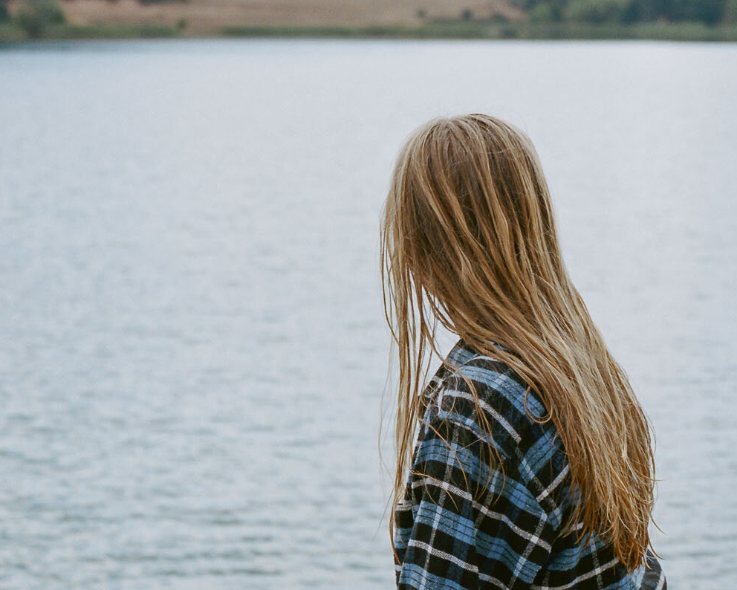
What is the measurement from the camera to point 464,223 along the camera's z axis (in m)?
2.48

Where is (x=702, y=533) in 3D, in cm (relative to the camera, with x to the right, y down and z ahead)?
(245, 175, 1022)

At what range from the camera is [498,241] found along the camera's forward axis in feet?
8.18

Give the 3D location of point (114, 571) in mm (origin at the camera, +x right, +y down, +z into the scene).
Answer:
(-1740, 1892, 9611)

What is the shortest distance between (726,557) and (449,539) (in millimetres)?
7954

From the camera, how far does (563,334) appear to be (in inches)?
99.4

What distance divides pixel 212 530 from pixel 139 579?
40.2 inches

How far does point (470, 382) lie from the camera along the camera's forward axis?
2.40 m

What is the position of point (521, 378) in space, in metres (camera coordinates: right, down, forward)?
(0.26, 0.14, 2.42)

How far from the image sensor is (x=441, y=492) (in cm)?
236

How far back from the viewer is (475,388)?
239 centimetres

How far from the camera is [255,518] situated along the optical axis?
35.0 ft

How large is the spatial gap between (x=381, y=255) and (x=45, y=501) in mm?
8918

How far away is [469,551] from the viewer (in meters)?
2.35

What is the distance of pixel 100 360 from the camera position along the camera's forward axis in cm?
1572
